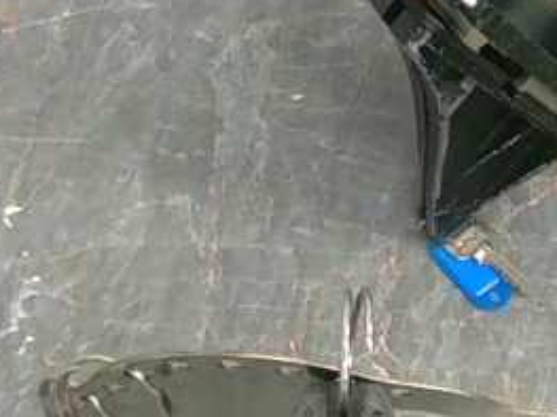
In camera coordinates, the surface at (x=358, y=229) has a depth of forty-six centimetres.
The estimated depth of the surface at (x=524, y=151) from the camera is forty-two centimetres.
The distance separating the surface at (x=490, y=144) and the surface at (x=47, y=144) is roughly twenty-three centimetres.
